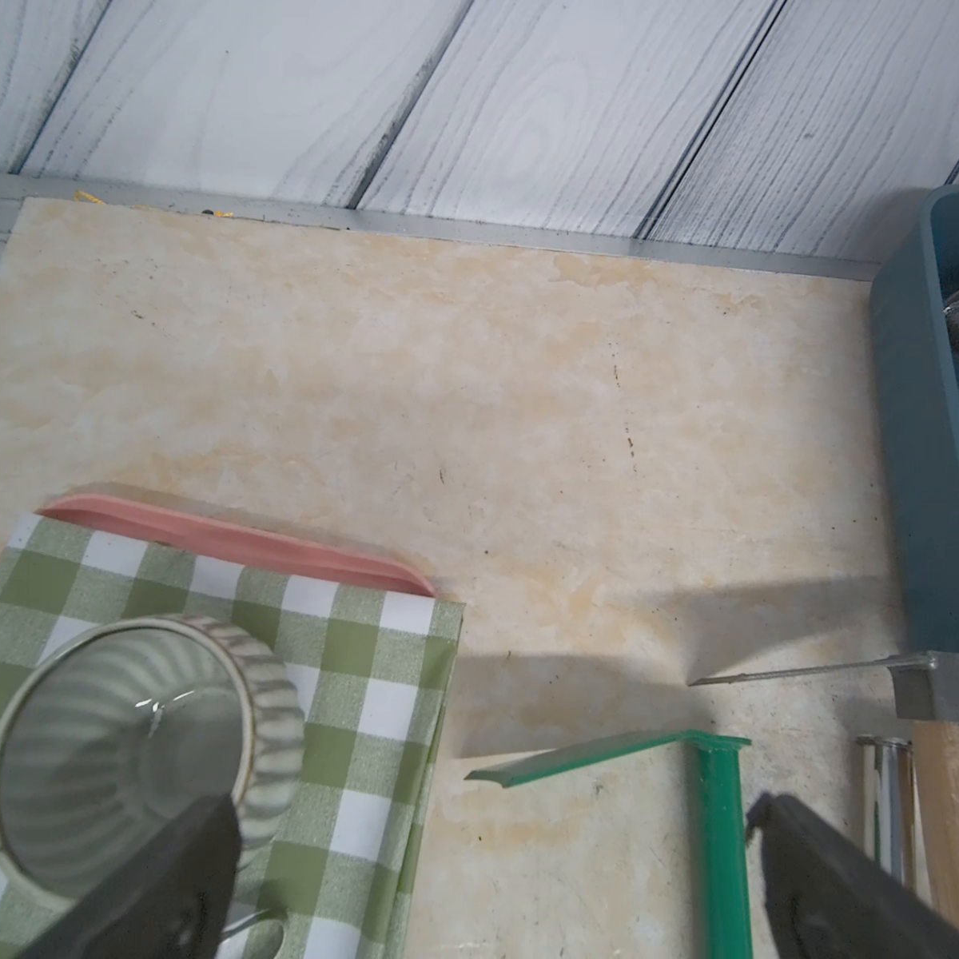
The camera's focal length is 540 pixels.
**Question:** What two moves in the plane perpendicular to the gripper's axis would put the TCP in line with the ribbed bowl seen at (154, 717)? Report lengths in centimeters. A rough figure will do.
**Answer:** Left 15 cm, then down 10 cm.

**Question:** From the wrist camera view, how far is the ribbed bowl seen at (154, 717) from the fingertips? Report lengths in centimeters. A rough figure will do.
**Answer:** 22 cm.

